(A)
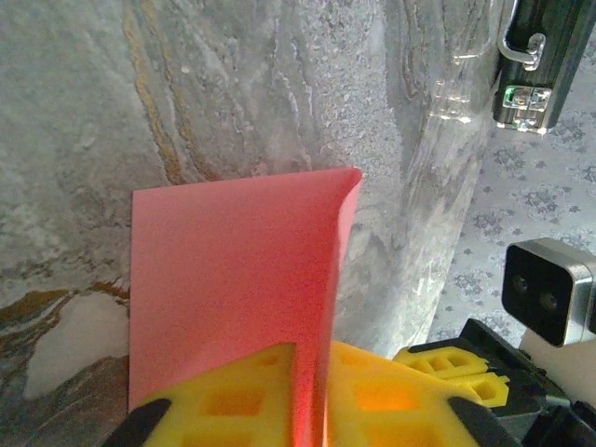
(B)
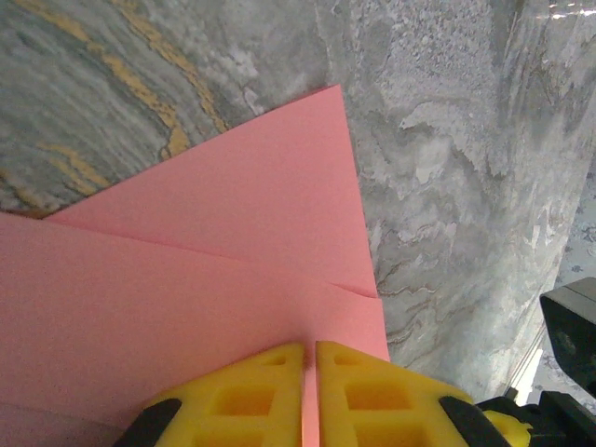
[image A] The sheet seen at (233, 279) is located 1.1 inches from the end effector's fingertips.
